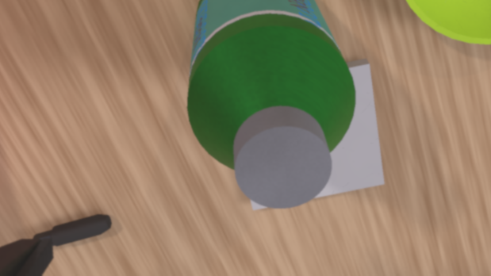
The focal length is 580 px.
hand lined up w/ the bottle to within 50 mm?
1. Yes
2. No
1.
In the gripper's frame, where vertically is the point at <393, 32> compared with the gripper's line of pointing?
1. 25 mm down
2. 25 mm up
2.
What is the two-direction offset between the gripper axis and the point at <132, 17>?
1. 70 mm to the left; 34 mm down
2. 70 mm to the right; 34 mm up
3. 70 mm to the right; 34 mm down
4. 70 mm to the left; 34 mm up
4.
Q: lateral offset of the plug from the end effector's fingertips.
1. 111 mm to the right
2. 111 mm to the left
2.
Sideways, where's the point at <393, 32> compared to the fingertips?
1. 66 mm to the left
2. 66 mm to the right
2.
If the gripper moves 300 mm in the direction it points, is it still short of the plug, or not?
1. No
2. Yes
1.
would 100 mm of forward travel leave the gripper short of the bottle
1. No
2. Yes
1.
Along the line the hand is pointing, how far ahead of the fingertips does the point at <393, 32> lie?
1. 183 mm
2. 688 mm
3. 94 mm
4. 355 mm
1.
